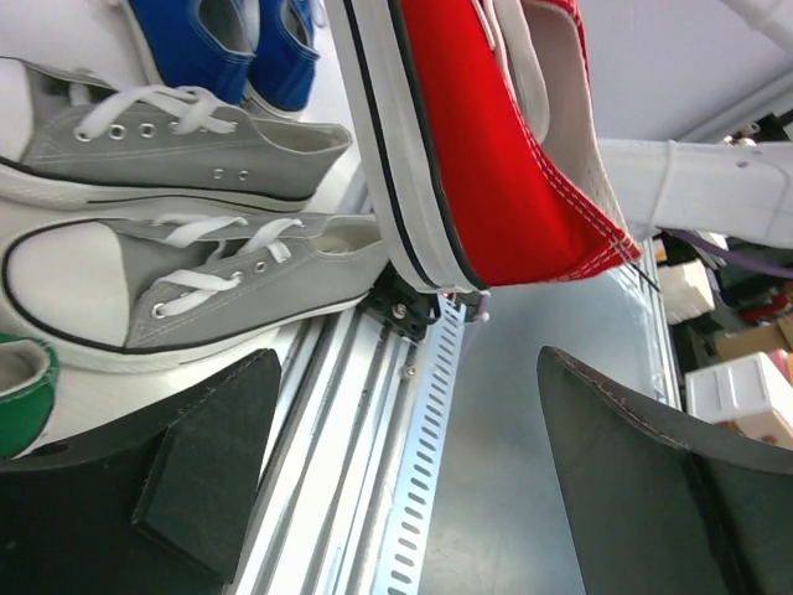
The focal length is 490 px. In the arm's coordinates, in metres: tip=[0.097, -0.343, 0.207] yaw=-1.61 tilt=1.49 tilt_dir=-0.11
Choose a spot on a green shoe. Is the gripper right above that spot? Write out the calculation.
Green shoe: pixel (29, 360)
Spot straight below the gripper: (197, 479)
Gap right in the image ~ -0.095 m
Gap up in the image ~ 0.014 m
Image right, in the arm's axes = (cos(yaw), sin(yaw)) = (cos(-1.61), sin(-1.61)) = (-0.039, -0.999)
Image up, in the arm's axes = (-sin(yaw), cos(yaw)) = (0.999, -0.039)
Move = gap right * image right + gap up * image up = -0.095 * (-0.039, -0.999) + 0.014 * (0.999, -0.039) = (0.018, 0.094) m
Goal = tip + move = (0.097, -0.343) + (0.018, 0.094) = (0.115, -0.249) m
Distance to move = sqrt(0.018**2 + 0.094**2) = 0.096 m
Lined up (within 0.02 m)? 0.096 >= 0.02, so no
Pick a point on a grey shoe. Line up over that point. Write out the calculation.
Grey shoe: pixel (128, 296)
Spot straight below the gripper: (197, 479)
Gap right in the image ~ -0.069 m
Gap up in the image ~ 0.073 m
Image right, in the arm's axes = (cos(yaw), sin(yaw)) = (cos(-1.61), sin(-1.61)) = (-0.039, -0.999)
Image up, in the arm's axes = (-sin(yaw), cos(yaw)) = (0.999, -0.039)
Move = gap right * image right + gap up * image up = -0.069 * (-0.039, -0.999) + 0.073 * (0.999, -0.039) = (0.076, 0.066) m
Goal = tip + move = (0.097, -0.343) + (0.076, 0.066) = (0.173, -0.277) m
Distance to move = sqrt(0.076**2 + 0.066**2) = 0.101 m
Lined up to begin with (within 0.02 m)? 0.101 >= 0.02, so no
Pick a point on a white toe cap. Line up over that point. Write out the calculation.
White toe cap: pixel (67, 282)
Spot straight below the gripper: (197, 479)
Gap right in the image ~ -0.097 m
Gap up in the image ~ 0.070 m
Image right, in the arm's axes = (cos(yaw), sin(yaw)) = (cos(-1.61), sin(-1.61)) = (-0.039, -0.999)
Image up, in the arm's axes = (-sin(yaw), cos(yaw)) = (0.999, -0.039)
Move = gap right * image right + gap up * image up = -0.097 * (-0.039, -0.999) + 0.070 * (0.999, -0.039) = (0.074, 0.094) m
Goal = tip + move = (0.097, -0.343) + (0.074, 0.094) = (0.171, -0.249) m
Distance to move = sqrt(0.074**2 + 0.094**2) = 0.120 m
Lined up to begin with (within 0.02 m)? 0.120 >= 0.02, so no
